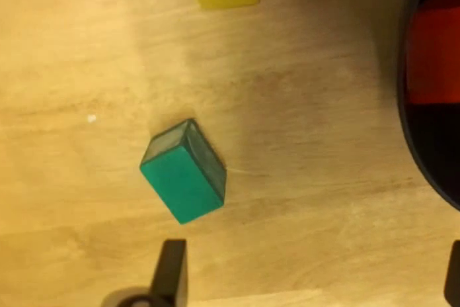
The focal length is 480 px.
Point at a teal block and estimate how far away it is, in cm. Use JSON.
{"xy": [182, 167], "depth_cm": 23.6}
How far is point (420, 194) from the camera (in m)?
0.284
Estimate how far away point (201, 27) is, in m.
0.237
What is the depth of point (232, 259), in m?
0.316
